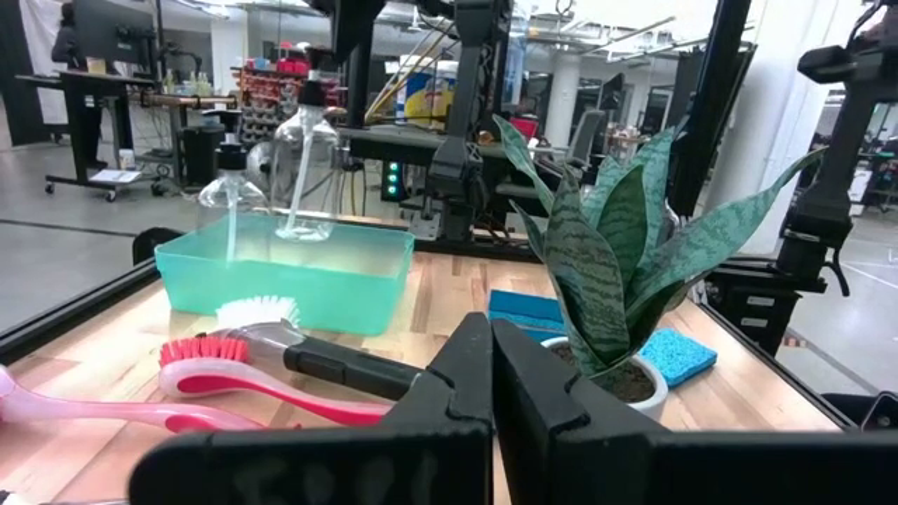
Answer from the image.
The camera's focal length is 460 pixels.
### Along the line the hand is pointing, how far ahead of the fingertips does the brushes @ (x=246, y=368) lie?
8.2 inches

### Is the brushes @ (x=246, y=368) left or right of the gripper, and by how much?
Left 6.8 inches

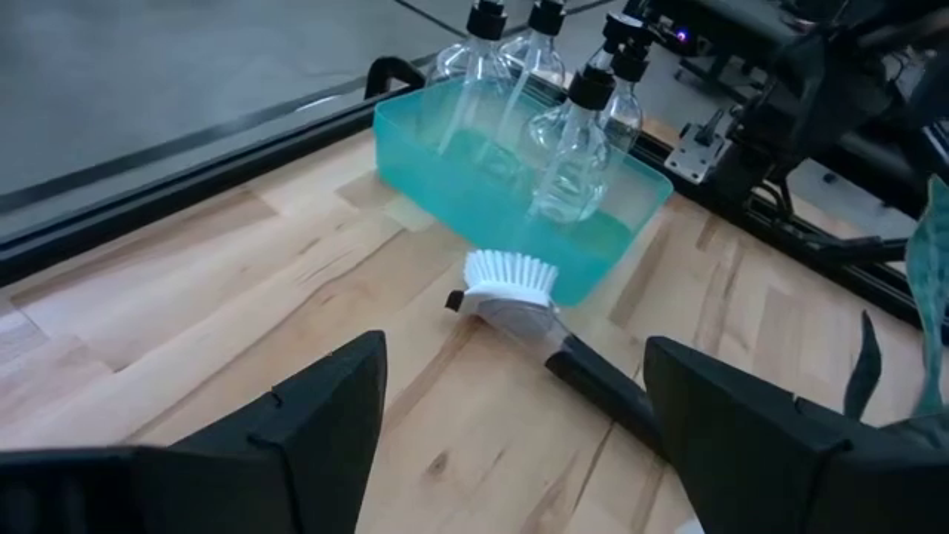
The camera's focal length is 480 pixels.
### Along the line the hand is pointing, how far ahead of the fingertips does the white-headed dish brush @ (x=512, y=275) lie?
10.2 inches

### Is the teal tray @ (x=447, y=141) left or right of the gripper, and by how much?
Left 1.6 inches

